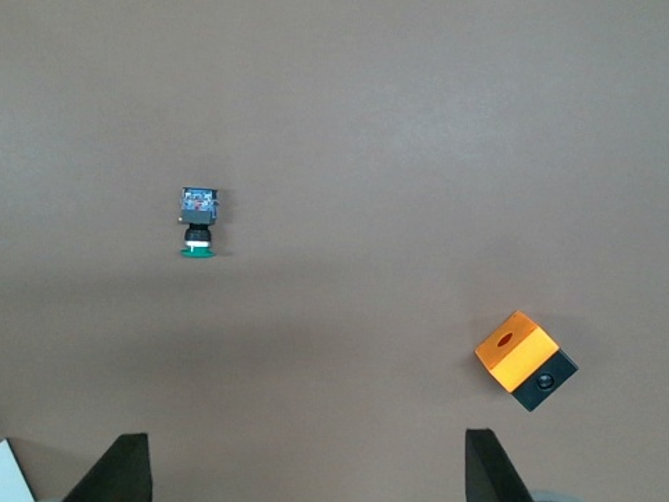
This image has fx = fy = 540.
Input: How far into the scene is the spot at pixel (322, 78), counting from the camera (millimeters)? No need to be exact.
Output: About 602 mm.
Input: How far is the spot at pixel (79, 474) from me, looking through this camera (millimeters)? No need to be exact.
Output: Somewhere near 678 mm.
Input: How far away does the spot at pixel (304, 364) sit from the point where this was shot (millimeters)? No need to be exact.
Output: Depth: 648 mm.
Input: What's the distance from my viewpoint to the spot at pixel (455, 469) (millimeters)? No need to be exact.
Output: It's about 661 mm away.
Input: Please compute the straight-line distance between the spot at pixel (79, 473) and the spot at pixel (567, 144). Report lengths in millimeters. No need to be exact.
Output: Just about 714 mm.
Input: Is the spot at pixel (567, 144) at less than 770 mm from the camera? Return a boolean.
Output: true
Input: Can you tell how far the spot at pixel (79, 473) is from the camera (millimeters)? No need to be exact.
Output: That's 678 mm.
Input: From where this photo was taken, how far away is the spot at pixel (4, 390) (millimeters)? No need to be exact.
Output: It's about 665 mm away.
